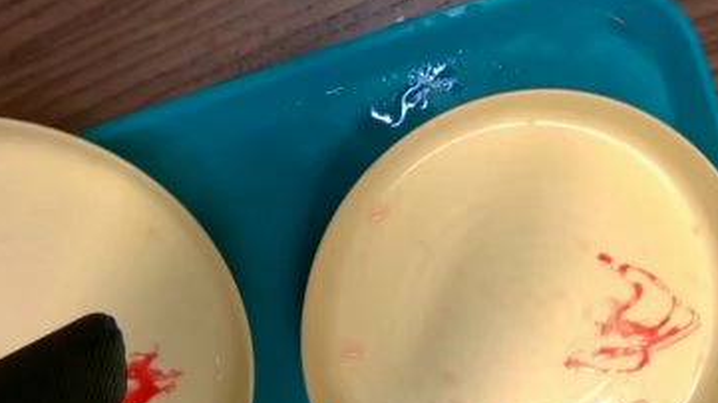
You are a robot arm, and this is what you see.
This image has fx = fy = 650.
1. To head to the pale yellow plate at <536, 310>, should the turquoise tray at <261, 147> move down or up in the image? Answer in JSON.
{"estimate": "down"}
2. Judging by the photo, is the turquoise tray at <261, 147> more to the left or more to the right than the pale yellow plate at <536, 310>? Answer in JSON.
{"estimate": "left"}
